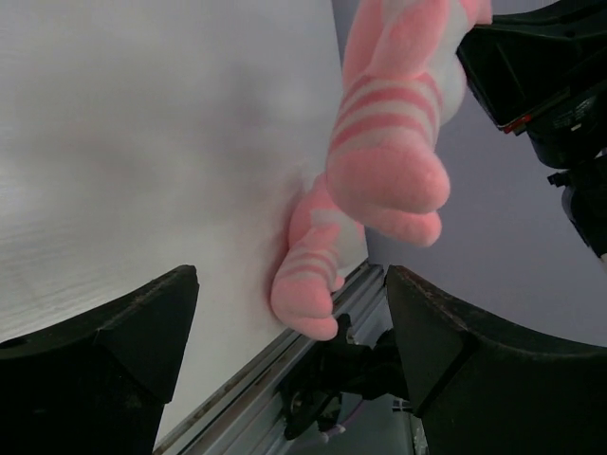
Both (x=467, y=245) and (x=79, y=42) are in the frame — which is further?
(x=467, y=245)

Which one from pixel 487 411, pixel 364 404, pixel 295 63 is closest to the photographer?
pixel 487 411

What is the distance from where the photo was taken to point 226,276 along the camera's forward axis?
0.36 metres

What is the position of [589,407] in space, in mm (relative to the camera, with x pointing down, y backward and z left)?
(24, -50, -38)

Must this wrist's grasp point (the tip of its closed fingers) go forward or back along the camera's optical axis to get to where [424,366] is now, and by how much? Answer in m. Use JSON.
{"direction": "back", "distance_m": 0.042}

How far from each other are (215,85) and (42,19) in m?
0.15

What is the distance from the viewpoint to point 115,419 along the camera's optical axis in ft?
0.29

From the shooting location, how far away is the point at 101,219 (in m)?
0.25

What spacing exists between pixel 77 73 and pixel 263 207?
21.8 cm

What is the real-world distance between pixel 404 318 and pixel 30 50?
25.8 cm

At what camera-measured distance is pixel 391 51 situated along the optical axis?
19.2 cm

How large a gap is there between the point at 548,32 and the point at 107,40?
306 millimetres

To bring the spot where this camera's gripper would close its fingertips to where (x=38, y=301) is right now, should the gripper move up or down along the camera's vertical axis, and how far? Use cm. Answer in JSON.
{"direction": "down", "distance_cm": 2.4}

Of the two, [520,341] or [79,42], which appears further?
[79,42]

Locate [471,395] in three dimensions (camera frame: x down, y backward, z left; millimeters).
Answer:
(34, -77, -35)

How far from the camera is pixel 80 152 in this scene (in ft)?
0.79

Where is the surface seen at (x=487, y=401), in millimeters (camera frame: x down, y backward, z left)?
(32, -70, -35)

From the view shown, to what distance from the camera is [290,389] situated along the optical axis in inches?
17.04

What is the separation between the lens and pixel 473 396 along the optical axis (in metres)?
0.08

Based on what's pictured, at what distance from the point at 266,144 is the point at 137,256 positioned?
0.695ft

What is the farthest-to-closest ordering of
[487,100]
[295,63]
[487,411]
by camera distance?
[295,63] > [487,100] > [487,411]

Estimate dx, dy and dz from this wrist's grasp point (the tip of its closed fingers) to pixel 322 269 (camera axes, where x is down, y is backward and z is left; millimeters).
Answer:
(22, -241, -23)

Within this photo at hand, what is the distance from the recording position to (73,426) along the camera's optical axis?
7.3cm

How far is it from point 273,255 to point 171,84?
0.678 feet

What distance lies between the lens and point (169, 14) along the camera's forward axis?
1.029 ft

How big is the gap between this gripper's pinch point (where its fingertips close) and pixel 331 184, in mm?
77

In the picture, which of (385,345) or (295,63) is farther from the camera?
(295,63)
